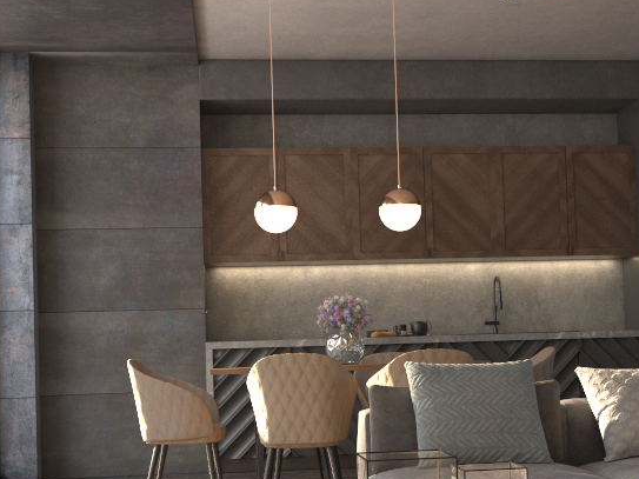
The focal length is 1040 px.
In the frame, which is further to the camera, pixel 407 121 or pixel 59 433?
pixel 407 121

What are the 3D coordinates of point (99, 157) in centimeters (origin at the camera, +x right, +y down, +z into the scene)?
(-161, -59, 772)

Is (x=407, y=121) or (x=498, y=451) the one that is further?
(x=407, y=121)

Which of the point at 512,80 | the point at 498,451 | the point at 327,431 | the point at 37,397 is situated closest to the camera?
the point at 498,451

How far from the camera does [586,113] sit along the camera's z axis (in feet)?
28.2

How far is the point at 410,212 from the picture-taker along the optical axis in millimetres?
5781

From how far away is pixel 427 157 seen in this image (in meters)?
8.08

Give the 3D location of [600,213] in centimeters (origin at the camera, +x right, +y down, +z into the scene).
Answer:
(221, -20, 815)

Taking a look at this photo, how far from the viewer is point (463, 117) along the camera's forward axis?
8.51m

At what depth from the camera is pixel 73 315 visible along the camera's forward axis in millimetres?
7570

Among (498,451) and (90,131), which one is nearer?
(498,451)

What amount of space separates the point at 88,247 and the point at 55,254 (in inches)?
9.4

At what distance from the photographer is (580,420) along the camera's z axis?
427cm

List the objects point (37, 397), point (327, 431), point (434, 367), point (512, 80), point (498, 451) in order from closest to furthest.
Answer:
point (498, 451) < point (434, 367) < point (327, 431) < point (37, 397) < point (512, 80)

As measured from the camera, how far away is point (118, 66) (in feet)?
25.6

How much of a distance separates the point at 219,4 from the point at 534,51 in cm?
252

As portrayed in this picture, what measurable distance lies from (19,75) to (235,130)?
5.64 feet

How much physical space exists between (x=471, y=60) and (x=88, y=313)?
3.45 metres

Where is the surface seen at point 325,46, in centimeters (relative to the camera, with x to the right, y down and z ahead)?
(5, -138, 763)

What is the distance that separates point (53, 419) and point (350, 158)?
2934mm

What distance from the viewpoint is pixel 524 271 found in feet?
27.5

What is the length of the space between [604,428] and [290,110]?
469 cm

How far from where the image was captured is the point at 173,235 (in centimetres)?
770
